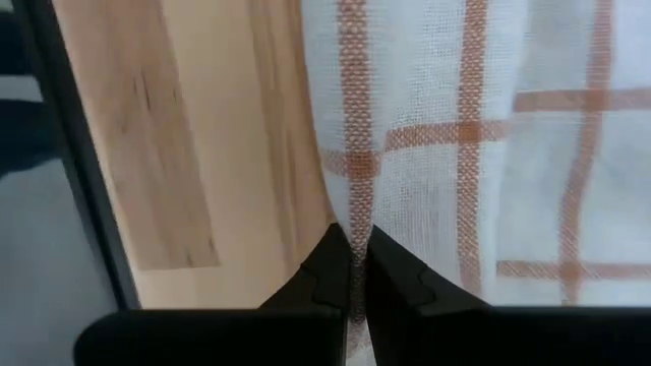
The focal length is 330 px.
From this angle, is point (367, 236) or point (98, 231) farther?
point (98, 231)

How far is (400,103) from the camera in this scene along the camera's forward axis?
0.393 ft

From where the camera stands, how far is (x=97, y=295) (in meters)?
0.175

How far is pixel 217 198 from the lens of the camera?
149 mm

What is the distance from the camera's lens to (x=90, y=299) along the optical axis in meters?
0.177

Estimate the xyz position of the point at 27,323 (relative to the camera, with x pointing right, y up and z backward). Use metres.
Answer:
(-0.171, -0.081, -0.192)

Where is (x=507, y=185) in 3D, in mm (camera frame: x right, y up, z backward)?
(71, 0, -129)

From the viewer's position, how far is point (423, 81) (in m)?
0.120

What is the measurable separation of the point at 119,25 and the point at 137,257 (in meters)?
0.107

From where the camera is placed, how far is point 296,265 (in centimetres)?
15.0

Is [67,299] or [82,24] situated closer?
[82,24]

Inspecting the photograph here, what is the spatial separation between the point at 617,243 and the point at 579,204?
0.022m

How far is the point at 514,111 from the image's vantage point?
0.123 m

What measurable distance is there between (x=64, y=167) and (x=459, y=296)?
0.183m

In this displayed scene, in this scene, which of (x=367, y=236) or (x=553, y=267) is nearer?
(x=367, y=236)

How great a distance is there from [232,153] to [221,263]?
0.176 feet

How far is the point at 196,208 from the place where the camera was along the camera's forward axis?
0.152 m

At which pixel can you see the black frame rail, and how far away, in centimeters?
[75,153], 15.7 centimeters
